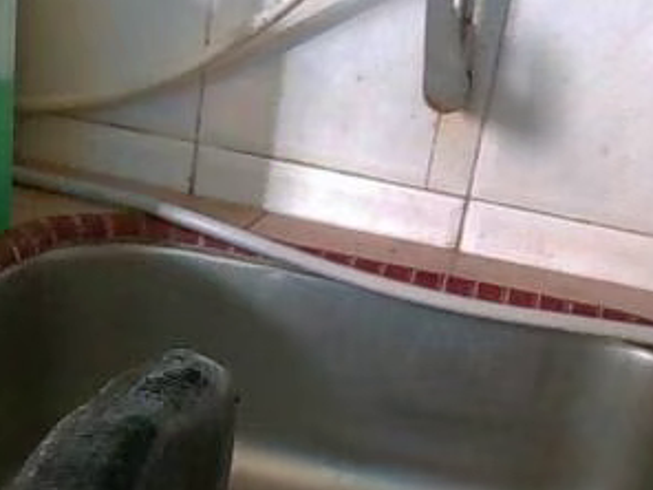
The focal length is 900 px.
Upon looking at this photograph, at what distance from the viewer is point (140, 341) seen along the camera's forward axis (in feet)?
1.826

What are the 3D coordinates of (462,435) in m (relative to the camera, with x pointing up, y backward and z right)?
(-0.119, -0.544, 0.085)

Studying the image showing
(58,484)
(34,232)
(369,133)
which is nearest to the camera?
(58,484)

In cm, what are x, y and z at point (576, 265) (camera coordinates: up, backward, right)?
(-1.4, -59.7, 17.1)

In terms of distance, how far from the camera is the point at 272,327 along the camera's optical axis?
552 millimetres

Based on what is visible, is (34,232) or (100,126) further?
(100,126)

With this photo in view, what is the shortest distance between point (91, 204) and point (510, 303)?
0.878 ft

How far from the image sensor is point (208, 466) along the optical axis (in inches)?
3.49

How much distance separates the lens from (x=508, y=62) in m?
0.576

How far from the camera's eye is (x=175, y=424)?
0.262 ft

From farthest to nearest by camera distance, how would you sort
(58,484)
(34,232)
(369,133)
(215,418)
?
(369,133) → (34,232) → (215,418) → (58,484)

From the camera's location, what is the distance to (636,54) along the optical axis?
0.560m

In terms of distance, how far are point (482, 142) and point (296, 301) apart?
16.5 cm

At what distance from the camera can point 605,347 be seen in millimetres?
506

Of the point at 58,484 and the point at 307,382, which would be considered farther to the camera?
the point at 307,382

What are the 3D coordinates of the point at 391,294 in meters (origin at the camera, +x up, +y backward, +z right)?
(-0.030, -0.530, 0.039)

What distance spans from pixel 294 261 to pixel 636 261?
0.762ft

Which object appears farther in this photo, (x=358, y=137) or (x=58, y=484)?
(x=358, y=137)

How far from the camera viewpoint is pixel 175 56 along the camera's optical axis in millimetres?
617

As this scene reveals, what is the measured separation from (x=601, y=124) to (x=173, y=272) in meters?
0.288

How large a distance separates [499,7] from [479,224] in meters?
0.139

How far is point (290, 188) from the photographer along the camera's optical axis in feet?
2.044

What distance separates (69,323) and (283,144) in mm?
187
